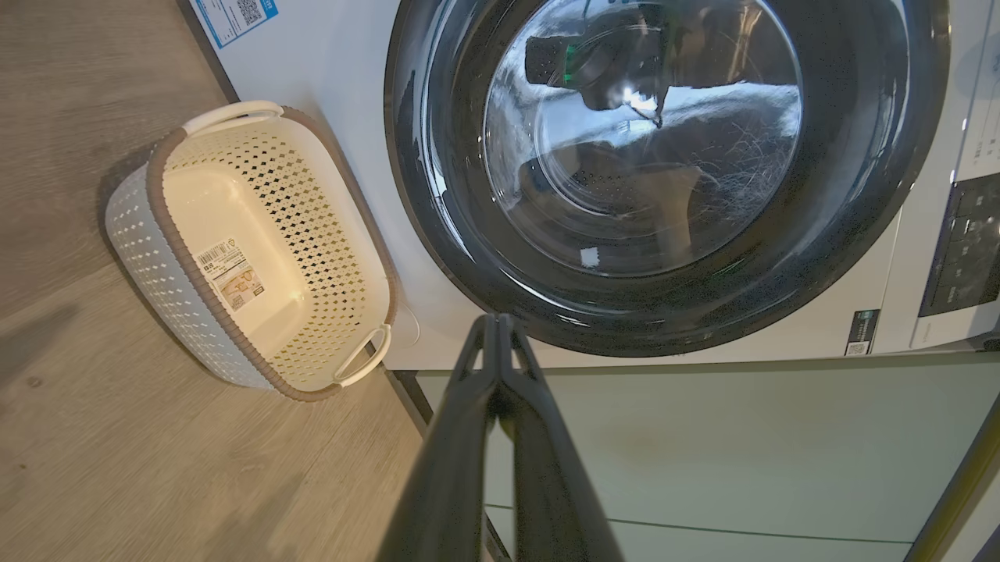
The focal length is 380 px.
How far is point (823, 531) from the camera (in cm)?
57.5
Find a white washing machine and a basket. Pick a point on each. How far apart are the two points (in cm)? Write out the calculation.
White washing machine: pixel (678, 176), depth ≈ 38.7 cm
Basket: pixel (248, 243), depth ≈ 49.3 cm
Offset across the image ≈ 51.3 cm
Depth offset = 49.3 − 38.7 = 10.6 cm
Total distance = √(offset across the image² + depth offset²) = √(51.3² + 10.6²) = 52.4 cm
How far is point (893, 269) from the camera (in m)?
0.355
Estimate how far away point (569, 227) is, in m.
0.449
